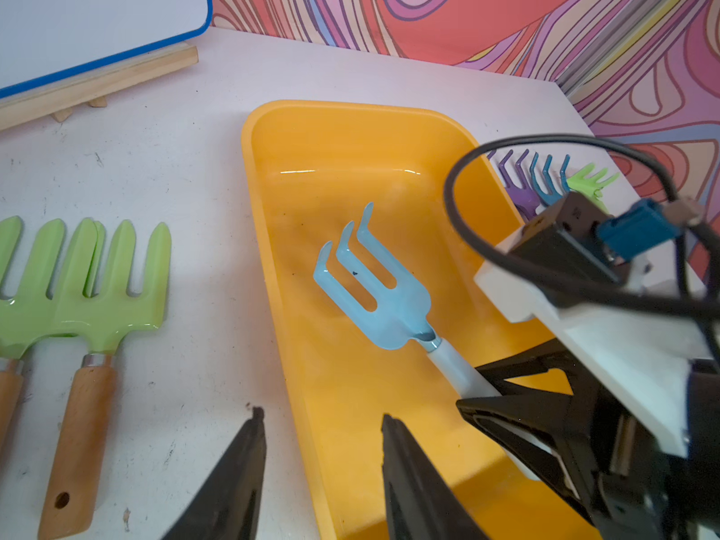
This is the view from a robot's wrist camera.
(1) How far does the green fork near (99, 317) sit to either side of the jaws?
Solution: 15.2 cm left, approximately.
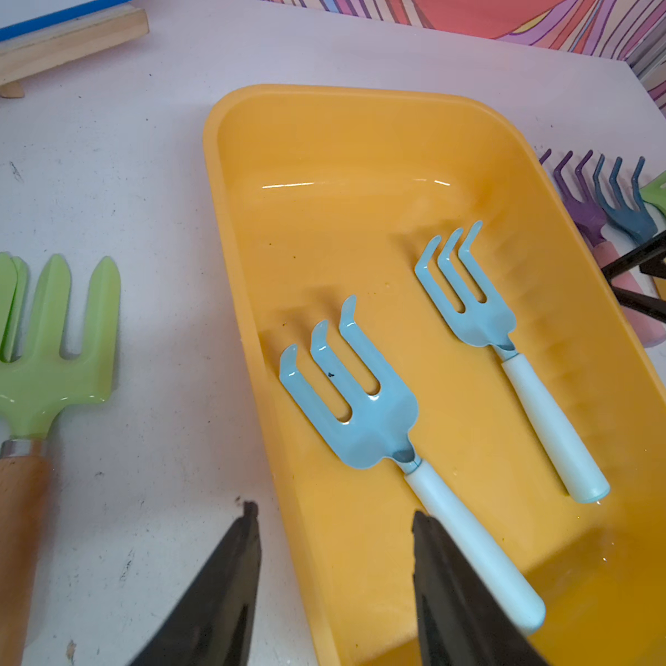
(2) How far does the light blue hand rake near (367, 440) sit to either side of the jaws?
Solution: 2.2 cm right, approximately.
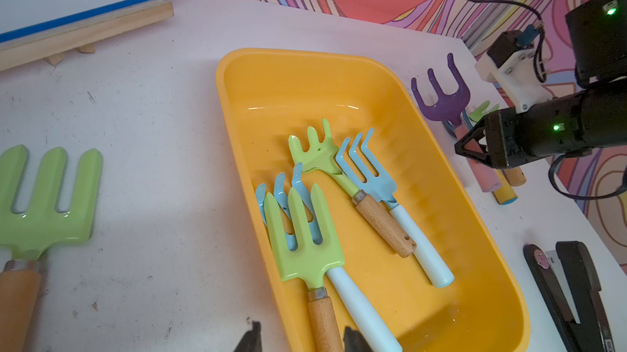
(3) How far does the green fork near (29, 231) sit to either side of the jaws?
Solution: 21.1 cm left, approximately.
